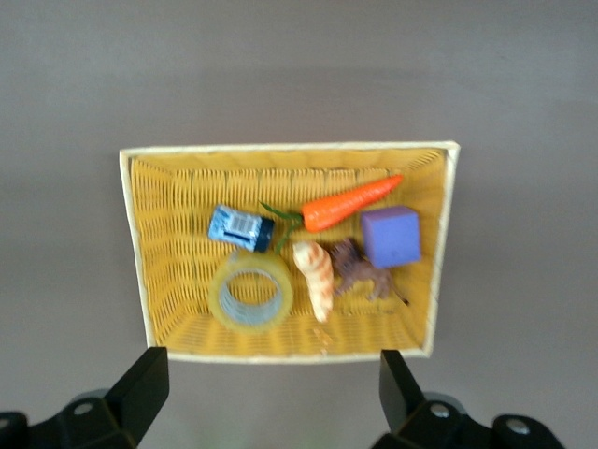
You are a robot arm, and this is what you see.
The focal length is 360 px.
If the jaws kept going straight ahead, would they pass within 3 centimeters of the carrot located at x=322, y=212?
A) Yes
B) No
B)

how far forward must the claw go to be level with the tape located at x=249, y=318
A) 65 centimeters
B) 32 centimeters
B)

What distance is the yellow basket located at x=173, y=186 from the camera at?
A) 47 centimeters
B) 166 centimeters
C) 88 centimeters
A)

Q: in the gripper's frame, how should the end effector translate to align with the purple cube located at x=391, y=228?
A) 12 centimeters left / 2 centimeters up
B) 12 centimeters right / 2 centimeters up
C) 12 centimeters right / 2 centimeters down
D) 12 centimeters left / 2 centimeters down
B)

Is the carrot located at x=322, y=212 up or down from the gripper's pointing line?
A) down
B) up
B)

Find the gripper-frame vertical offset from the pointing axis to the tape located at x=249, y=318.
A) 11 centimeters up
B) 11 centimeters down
B)

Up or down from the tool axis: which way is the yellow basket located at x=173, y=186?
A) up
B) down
A)

